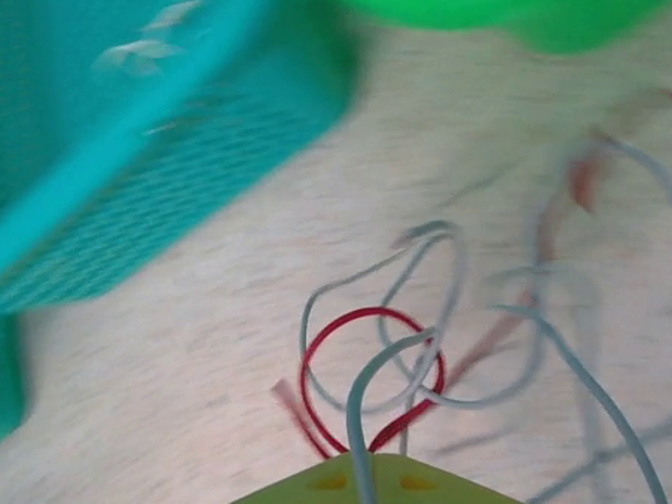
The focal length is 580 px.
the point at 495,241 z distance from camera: 213 mm.
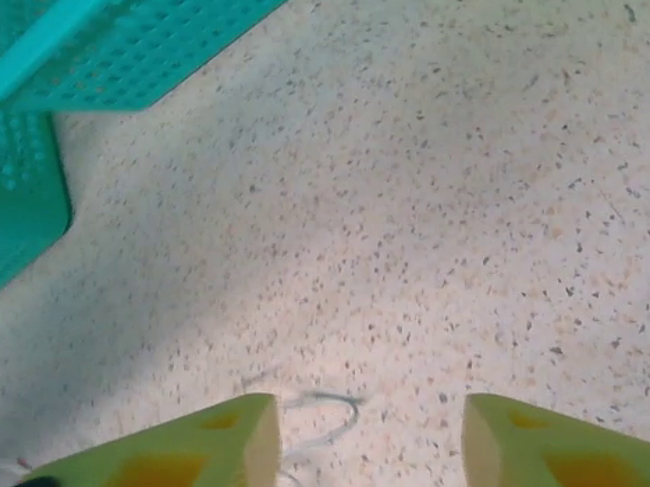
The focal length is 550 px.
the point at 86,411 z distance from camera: 348 mm.
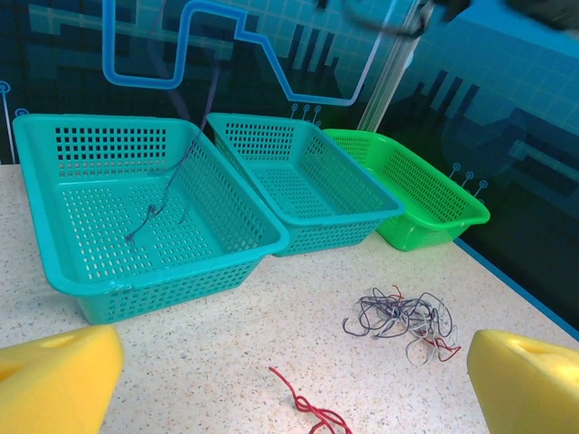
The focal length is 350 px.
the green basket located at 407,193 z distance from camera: 890 mm.
